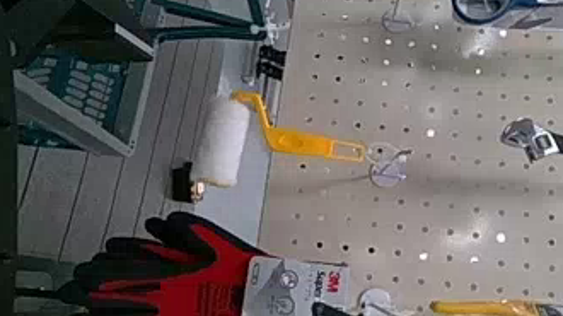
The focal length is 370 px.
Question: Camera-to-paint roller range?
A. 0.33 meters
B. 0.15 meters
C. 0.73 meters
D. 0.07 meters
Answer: A. 0.33 meters

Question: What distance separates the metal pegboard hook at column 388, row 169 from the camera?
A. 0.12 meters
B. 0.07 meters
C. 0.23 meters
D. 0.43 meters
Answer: D. 0.43 meters

